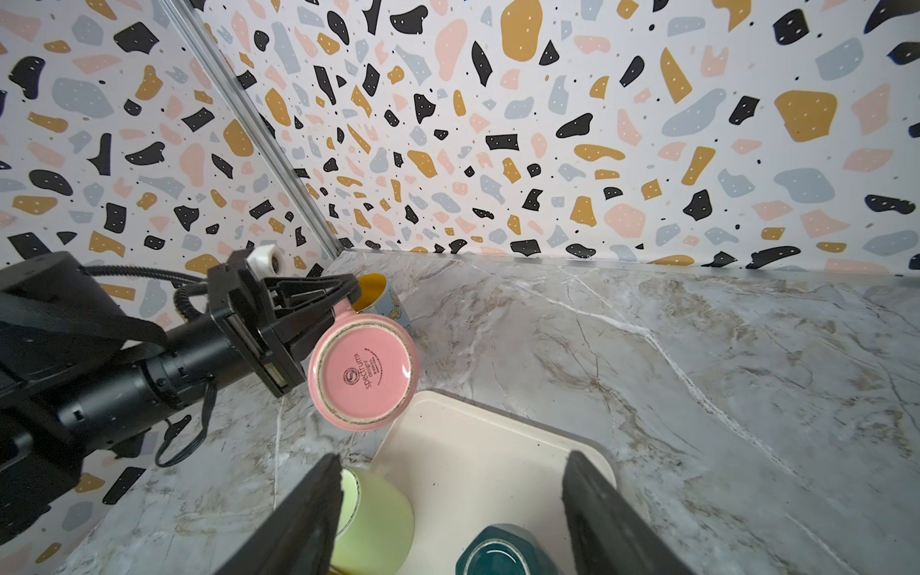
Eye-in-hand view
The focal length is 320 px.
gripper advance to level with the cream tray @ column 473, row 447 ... 0.20 meters
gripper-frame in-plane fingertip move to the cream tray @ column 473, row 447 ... 0.03 meters to the right and 0.25 meters down
